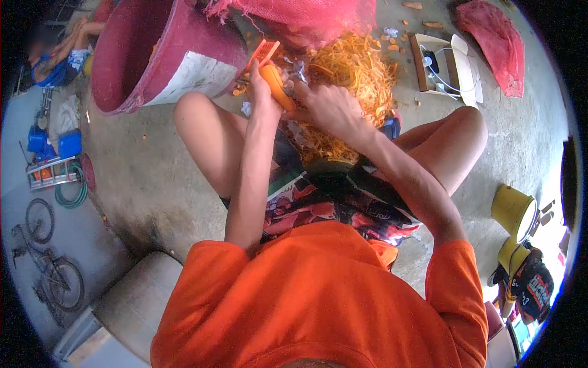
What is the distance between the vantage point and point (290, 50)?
63.1 centimetres

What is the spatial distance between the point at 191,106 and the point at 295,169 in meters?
0.516

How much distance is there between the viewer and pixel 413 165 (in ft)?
0.870

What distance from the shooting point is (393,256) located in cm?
37.3

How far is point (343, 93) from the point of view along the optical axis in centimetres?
29.7

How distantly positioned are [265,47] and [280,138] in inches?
17.51

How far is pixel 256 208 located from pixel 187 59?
403mm

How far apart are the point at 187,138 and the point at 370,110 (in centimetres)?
60.0

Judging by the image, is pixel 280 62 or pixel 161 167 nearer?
pixel 280 62

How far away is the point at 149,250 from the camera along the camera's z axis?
1.165 m

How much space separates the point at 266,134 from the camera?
34.0 centimetres

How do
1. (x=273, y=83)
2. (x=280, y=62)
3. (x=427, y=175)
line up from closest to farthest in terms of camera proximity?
(x=427, y=175) → (x=273, y=83) → (x=280, y=62)

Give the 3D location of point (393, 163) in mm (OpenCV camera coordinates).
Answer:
(177, -34, 280)

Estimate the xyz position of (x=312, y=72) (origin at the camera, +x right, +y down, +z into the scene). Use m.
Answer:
(0.093, -0.412, 0.602)

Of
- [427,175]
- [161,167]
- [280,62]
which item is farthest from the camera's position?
[161,167]

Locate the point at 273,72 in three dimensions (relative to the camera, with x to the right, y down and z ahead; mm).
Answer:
(-25, -211, 312)

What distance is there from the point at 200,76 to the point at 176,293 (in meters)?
0.557

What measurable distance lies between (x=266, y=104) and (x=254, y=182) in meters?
0.146

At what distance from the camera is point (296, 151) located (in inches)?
30.00

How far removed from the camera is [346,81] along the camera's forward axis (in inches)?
20.99

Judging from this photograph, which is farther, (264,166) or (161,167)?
(161,167)

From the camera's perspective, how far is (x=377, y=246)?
1.145 feet
